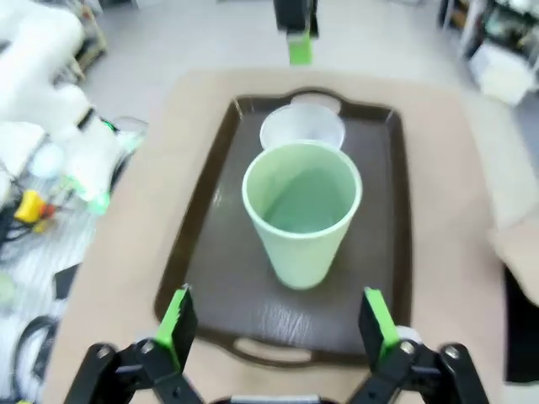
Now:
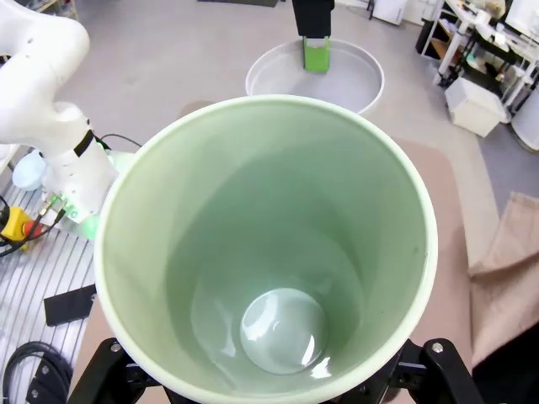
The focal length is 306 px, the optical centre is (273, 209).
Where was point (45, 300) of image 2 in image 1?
[55, 275]
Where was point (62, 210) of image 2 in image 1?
[72, 189]
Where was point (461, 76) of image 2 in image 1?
[484, 43]
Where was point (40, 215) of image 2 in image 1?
[51, 196]
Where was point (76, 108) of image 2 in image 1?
[76, 88]
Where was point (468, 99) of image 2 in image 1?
[492, 65]
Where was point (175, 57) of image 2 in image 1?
[196, 56]
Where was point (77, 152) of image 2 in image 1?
[80, 128]
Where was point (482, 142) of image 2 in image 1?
[514, 112]
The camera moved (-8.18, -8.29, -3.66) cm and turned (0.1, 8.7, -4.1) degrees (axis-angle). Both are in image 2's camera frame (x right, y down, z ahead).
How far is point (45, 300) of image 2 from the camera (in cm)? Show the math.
Same point in image 1: (55, 275)
Lens distortion: too large to triangulate
Estimated depth: about 48.4 cm
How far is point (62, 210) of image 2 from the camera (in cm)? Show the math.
Same point in image 1: (72, 189)
Lens distortion: too large to triangulate
Estimated depth: about 54.9 cm
